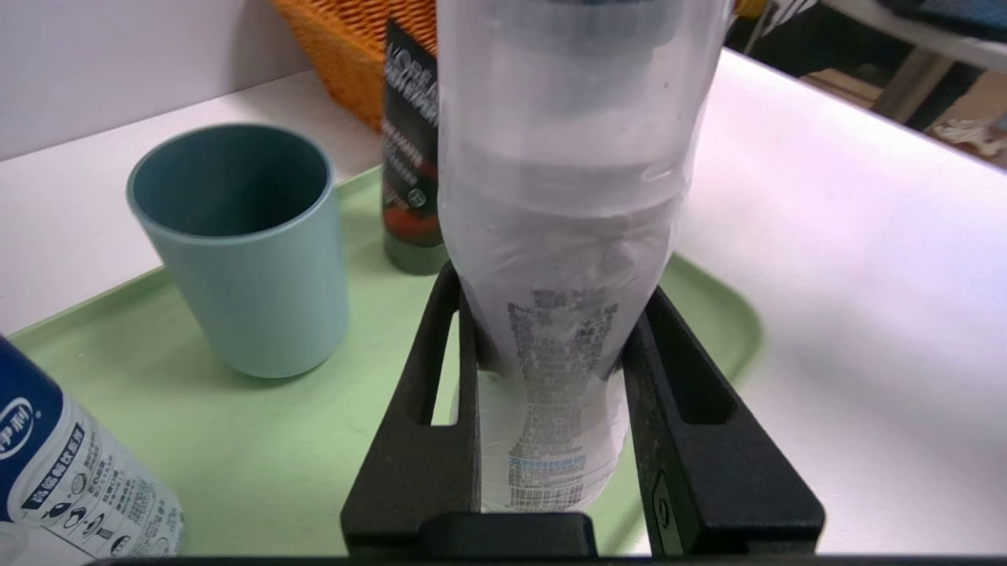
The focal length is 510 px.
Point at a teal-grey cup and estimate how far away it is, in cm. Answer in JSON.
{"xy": [245, 260], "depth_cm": 17.9}
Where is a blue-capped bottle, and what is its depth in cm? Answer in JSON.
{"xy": [78, 472], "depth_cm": 13.4}
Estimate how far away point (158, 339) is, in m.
0.259
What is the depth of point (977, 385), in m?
0.309
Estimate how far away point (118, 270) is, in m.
0.287
